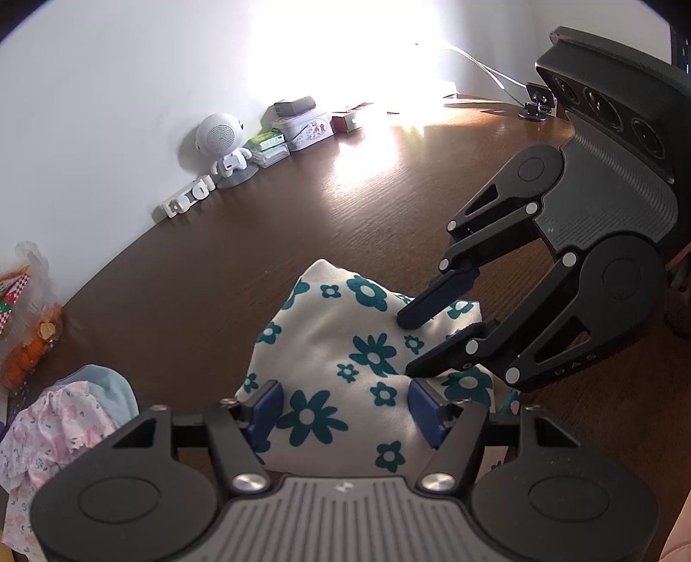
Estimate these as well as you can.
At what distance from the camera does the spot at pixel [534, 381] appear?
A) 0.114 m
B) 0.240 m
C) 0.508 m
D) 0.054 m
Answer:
A
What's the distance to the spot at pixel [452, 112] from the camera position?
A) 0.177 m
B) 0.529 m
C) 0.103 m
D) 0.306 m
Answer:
B
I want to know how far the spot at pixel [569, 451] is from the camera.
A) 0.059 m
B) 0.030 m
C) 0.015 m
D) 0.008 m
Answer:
A
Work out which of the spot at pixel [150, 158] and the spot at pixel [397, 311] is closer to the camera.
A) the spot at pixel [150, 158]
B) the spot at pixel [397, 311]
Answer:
B
